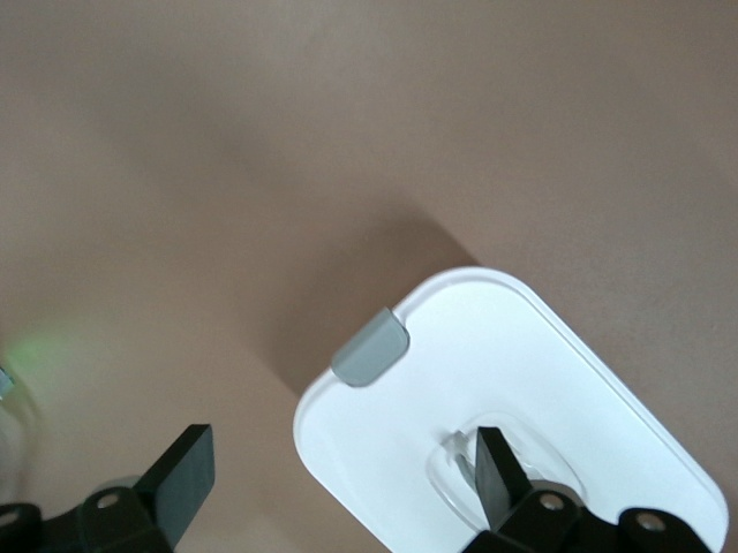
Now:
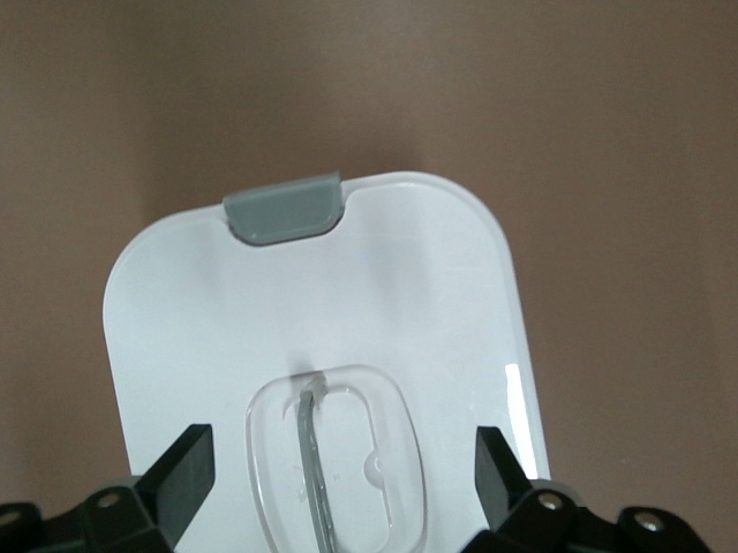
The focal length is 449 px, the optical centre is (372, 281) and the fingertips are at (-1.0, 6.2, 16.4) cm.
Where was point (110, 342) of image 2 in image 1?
[325, 484]
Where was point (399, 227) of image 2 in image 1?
[451, 321]
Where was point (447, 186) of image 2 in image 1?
[469, 274]
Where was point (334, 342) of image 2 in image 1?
[454, 410]
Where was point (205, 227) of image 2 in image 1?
[332, 392]
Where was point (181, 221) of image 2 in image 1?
[316, 396]
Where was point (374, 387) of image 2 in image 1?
[495, 420]
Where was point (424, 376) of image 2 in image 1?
[523, 398]
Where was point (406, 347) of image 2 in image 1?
[500, 388]
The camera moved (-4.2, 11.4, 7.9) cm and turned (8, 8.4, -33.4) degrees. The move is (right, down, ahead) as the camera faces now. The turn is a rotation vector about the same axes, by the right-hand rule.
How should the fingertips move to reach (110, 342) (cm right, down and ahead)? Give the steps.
Match in image 1: (325, 484)
Lens distortion: small
Corrected for the turn = (325, 484) rotated by (-8, -8.4, 33.4) degrees = (117, 485)
Shift in y = 485 - 342 = 143 px
Pixels from centre = 485 - 281 = 204 px
Depth = (focal length * move down - pixels from centre * move ahead) / shift = (449 * 11.4 - 204 * 7.9) / 143 = (5118.6 - 1611.6) / 143 = 3507 / 143 = 24.5 cm
Right of the camera ≈ -14.5 cm
Down from the camera ≈ 3.4 cm
From the fingertips = (right, down, depth) - fingertips = (-14.5, 3.4, 24.5) - (-1.0, 6.2, 16.4) = (-13.5, -2.8, 8.1) cm
Is that point where the fingertips would close? no
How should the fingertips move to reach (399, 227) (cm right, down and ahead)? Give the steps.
Match in image 1: (451, 321)
Lens distortion: small
Corrected for the turn = (451, 321) rotated by (-8, -8.4, 33.4) degrees = (336, 400)
Shift in y = 400 - 227 = 173 px
Pixels from centre = 400 - 281 = 119 px
Depth = (focal length * move down - pixels from centre * move ahead) / shift = (449 * 11.4 - 119 * 7.9) / 173 = (5118.6 - 940.1) / 173 = 4178.5 / 173 = 24.2 cm
Right of the camera = (x - centre x) * depth / focal length = (399 - 372) * 24.2 / 449 = 1.5 cm
Down from the camera = (y - centre y) * depth / focal length = (227 - 281) * 24.2 / 449 = -2.9 cm
From the fingertips = (right, down, depth) - fingertips = (1.5, -2.9, 24.2) - (-1.0, 6.2, 16.4) = (2.5, -9.1, 7.8) cm
Is that point where the fingertips would close? no
